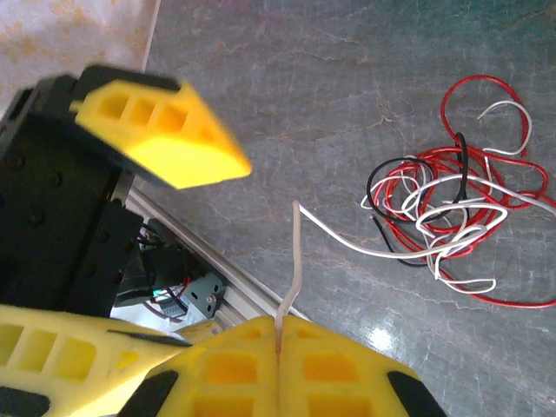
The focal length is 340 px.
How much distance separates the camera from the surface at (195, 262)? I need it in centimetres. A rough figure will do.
51
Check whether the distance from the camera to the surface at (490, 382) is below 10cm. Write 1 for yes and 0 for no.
0
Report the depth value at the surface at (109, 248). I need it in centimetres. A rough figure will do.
16
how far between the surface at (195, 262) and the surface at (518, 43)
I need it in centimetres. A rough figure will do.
45
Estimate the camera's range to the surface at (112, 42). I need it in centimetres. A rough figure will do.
61
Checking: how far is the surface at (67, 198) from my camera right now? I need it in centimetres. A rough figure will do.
14
